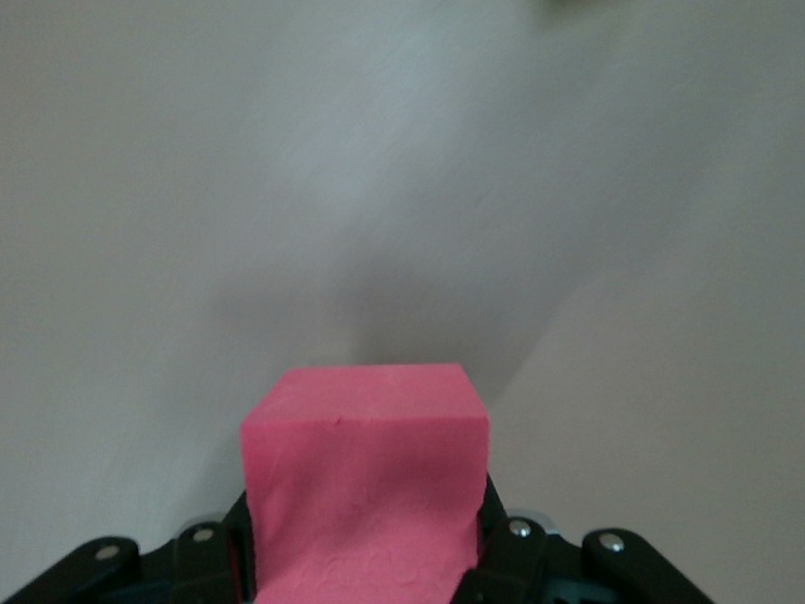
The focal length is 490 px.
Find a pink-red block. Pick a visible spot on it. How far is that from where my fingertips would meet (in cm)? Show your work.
Where the fingertips would meet: pixel (373, 481), depth ~ 16.4 cm
Pink-red block: pixel (365, 458), depth ~ 11.5 cm
Ahead = object depth - fingertip depth = 11.5 - 16.4 = -4.9 cm
Right of the fingertips ~ 0.1 cm
Down from the fingertips ~ -2.3 cm
Total distance = sqrt(ahead**2 + right**2 + down**2) = sqrt((-4.9)**2 + 0.1**2 + (-2.3)**2) = 5.4 cm
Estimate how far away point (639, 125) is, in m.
0.222
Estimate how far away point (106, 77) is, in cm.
19.8
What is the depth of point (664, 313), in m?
0.234
